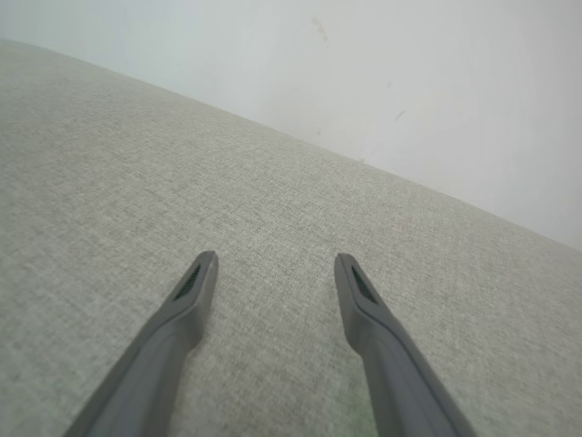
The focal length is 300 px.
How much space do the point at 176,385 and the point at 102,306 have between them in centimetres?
4.4

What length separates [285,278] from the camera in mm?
123

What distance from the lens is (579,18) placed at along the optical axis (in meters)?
0.323

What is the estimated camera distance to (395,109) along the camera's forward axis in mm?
443

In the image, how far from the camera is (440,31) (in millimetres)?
382

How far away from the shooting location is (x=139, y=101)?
24.5 cm

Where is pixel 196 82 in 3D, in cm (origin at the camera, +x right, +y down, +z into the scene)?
(-18.4, -26.3, 57.3)

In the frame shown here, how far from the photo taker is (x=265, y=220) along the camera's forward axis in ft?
0.494

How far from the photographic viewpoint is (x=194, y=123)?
0.232 meters

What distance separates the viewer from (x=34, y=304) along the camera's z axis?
9.2 centimetres

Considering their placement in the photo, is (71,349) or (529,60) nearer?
(71,349)

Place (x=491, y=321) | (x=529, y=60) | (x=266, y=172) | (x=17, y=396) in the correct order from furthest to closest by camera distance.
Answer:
(x=529, y=60) → (x=266, y=172) → (x=491, y=321) → (x=17, y=396)

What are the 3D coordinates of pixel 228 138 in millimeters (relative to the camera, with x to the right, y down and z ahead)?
(-46, -59, 222)

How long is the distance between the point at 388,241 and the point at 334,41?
0.378 meters

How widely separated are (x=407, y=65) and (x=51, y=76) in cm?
41.4

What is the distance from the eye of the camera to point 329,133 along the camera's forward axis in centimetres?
49.7

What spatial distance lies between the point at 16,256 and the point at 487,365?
179 mm

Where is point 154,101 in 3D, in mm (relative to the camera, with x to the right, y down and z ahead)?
(-118, -101, 253)

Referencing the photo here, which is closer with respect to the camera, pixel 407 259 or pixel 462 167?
pixel 407 259

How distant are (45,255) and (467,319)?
17.0 centimetres

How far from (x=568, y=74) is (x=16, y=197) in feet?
1.742

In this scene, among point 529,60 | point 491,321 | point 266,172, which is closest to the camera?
point 491,321

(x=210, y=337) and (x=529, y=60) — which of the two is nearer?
(x=210, y=337)
